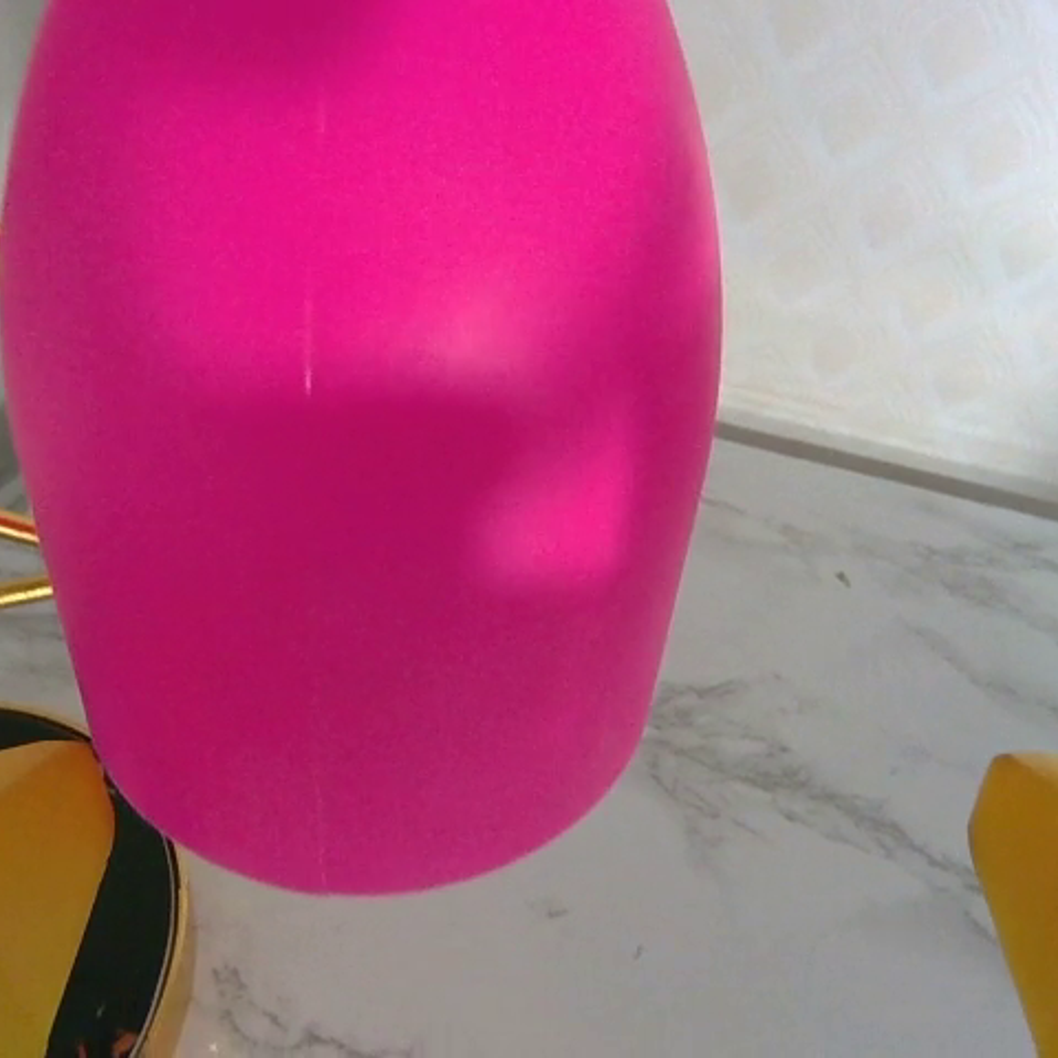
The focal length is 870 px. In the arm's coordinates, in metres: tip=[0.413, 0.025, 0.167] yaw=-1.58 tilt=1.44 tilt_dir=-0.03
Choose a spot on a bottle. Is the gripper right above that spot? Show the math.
Bottle: pixel (360, 270)
Going straight down, the gripper lands at: (539, 794)
Offset right in the picture ≈ -0.021 m
Offset up in the picture ≈ 0.003 m
Picture right, in the arm's axes = (cos(yaw), sin(yaw)) = (cos(-1.58), sin(-1.58)) = (-0.009, -1.000)
Picture up, in the arm's axes = (-sin(yaw), cos(yaw)) = (1.000, -0.009)
Move = offset right × picture right + offset up × picture up = -0.021 × (-0.009, -1.000) + 0.003 × (1.000, -0.009) = (0.003, 0.021) m
Target = tip + move = (0.413, 0.025) + (0.003, 0.021) = (0.416, 0.046) m
Distance to move = √(0.003² + 0.021²) = 0.021 m
Lined up (within 0.02 m)? 0.021 ≥ 0.02, so no
